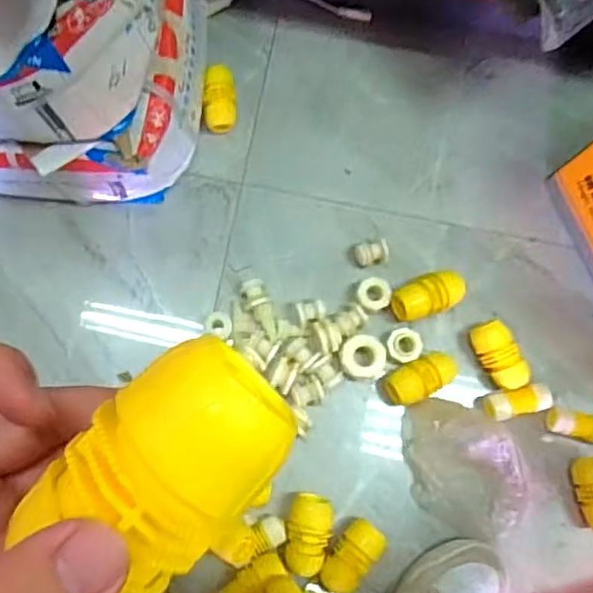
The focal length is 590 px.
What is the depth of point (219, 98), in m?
0.757
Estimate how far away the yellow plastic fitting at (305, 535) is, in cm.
66.9
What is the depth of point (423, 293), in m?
0.697
